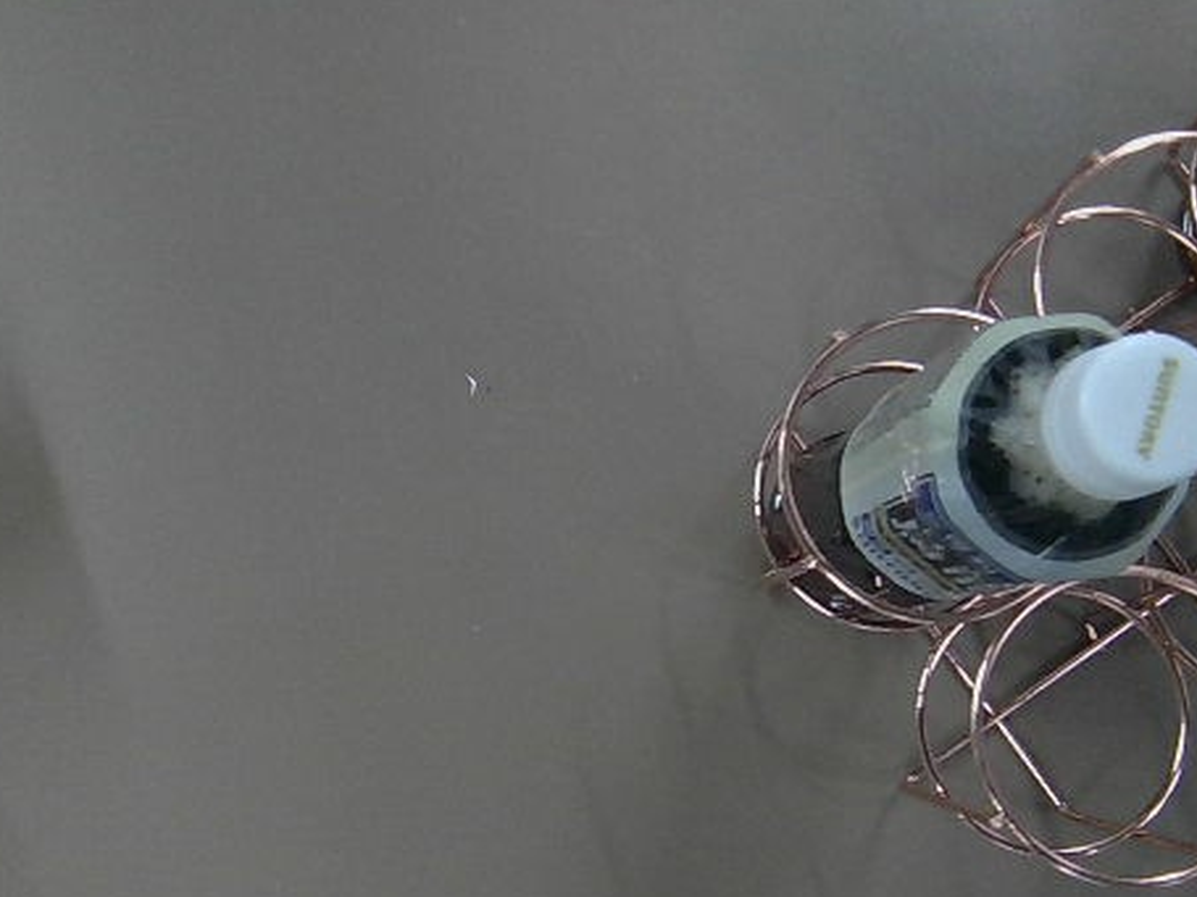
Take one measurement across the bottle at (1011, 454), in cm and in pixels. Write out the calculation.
Real span ≈ 5.8 cm
Opposite edges: (991, 326), (1032, 580)
Span in pixels = √((1032 − 991)² + (580 − 326)²) = 257 px
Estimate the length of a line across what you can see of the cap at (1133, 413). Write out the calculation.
Real span ≈ 3.0 cm
Opposite edges: (1106, 346), (1163, 488)
Span in pixels = √((1163 − 1106)² + (488 − 346)²) = 153 px
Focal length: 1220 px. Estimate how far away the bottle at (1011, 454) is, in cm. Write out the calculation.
Depth = focal length × real span ÷ span in pixels = 1220 × 5.8 ÷ 257 = 27.5 cm
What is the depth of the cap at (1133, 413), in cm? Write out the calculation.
Depth = focal length × real span ÷ span in pixels = 1220 × 3.0 ÷ 153 = 23.9 cm
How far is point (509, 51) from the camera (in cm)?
45.8
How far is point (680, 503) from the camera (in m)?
0.450
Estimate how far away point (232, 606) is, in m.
0.448
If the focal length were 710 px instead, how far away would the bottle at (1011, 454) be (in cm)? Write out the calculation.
Depth = focal length × real span ÷ span in pixels = 710 × 5.8 ÷ 257 = 16.0 cm
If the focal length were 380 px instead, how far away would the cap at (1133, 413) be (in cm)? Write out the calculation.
Depth = focal length × real span ÷ span in pixels = 380 × 3.0 ÷ 153 = 7.5 cm
